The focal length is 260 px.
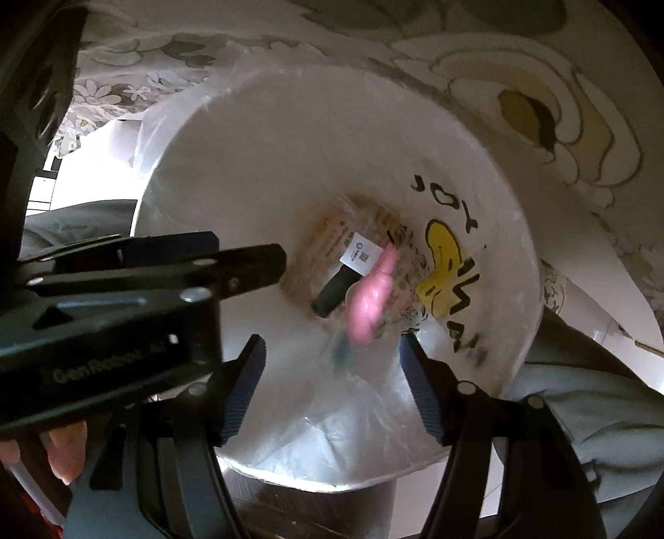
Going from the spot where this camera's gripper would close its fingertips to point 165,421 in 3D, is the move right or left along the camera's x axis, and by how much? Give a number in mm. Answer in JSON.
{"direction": "left", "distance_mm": 55}

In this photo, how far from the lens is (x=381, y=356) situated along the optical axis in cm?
22.3

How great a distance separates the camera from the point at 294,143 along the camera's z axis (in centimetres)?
16.3

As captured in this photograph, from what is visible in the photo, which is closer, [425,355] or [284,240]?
[425,355]

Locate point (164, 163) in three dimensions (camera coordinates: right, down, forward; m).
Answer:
(-0.115, -0.076, 0.131)

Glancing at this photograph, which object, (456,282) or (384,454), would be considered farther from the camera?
(456,282)

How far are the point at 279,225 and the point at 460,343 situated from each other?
22.2 cm

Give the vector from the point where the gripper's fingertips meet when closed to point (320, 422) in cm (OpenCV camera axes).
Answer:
(-1.2, 7.1, 3.5)

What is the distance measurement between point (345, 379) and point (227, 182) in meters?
0.19

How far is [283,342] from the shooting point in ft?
0.87

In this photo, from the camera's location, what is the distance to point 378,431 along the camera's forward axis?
0.14 metres

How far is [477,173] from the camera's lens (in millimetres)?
94

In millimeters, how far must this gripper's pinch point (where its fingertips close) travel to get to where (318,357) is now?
138

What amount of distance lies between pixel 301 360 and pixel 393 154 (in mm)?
208

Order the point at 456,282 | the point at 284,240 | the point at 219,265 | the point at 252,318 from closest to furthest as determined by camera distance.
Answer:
the point at 219,265 < the point at 456,282 < the point at 252,318 < the point at 284,240

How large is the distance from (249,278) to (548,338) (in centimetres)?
29.0

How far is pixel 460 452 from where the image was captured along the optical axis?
0.05 metres

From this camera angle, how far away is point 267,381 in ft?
0.69

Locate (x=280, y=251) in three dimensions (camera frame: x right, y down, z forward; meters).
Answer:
(-0.024, -0.011, 0.111)

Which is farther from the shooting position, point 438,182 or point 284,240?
point 284,240

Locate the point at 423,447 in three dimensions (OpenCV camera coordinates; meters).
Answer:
(0.046, 0.089, 0.105)

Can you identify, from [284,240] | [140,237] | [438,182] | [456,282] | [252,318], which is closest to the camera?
[140,237]

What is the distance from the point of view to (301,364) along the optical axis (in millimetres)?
245

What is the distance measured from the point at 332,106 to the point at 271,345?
0.724ft

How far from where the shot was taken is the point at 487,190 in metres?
0.09

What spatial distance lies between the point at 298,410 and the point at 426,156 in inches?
7.81

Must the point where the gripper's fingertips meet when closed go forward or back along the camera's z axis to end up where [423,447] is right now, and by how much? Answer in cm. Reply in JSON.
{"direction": "back", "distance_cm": 2.5}
